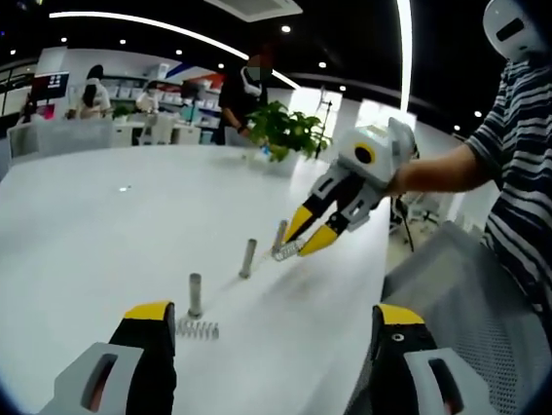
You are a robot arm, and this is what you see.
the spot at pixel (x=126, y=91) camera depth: 3.219 m
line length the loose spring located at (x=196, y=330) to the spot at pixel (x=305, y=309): 0.138 m
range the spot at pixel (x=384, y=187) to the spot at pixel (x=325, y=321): 0.183 m
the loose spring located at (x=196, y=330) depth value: 0.173 m
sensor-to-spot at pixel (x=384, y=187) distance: 0.230 m
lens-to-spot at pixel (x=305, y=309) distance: 0.241 m
